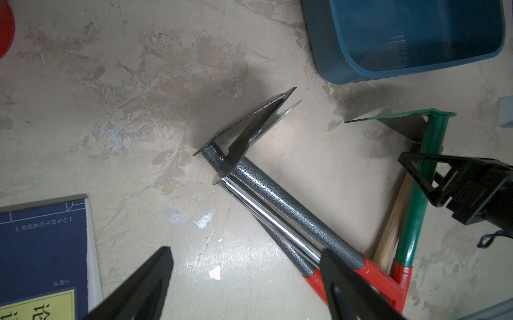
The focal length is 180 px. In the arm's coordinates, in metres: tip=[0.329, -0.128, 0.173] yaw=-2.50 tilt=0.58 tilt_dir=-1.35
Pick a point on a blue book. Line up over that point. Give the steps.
Blue book: pixel (49, 261)
Going straight down, the gripper lands at: (218, 202)
Error right in the image ≈ -0.175 m
Error up in the image ≈ -0.048 m
Image right, in the arm's axes = (cos(yaw), sin(yaw)) = (cos(-2.50), sin(-2.50)) = (-0.801, -0.598)
Image up, in the arm's axes = (-sin(yaw), cos(yaw)) = (0.598, -0.801)
Move = error right × image right + error up × image up = -0.175 × (-0.801, -0.598) + (-0.048) × (0.598, -0.801) = (0.111, 0.143) m
Target = tip + move = (0.329, -0.128) + (0.111, 0.143) = (0.440, 0.015) m
Length of the move = √(0.111² + 0.143²) = 0.181 m
Lined up already (within 0.02 m)? 0.181 ≥ 0.02, so no
